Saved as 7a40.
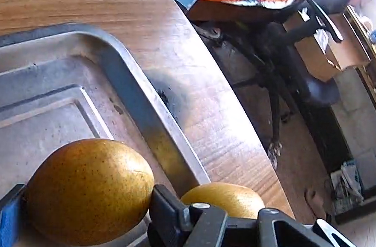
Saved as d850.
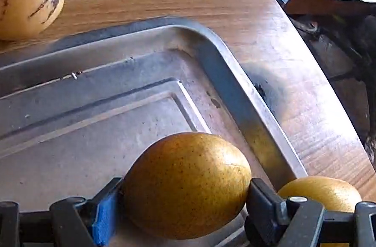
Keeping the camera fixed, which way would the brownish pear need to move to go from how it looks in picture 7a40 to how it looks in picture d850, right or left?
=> Right.
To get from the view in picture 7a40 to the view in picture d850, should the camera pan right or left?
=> Left.
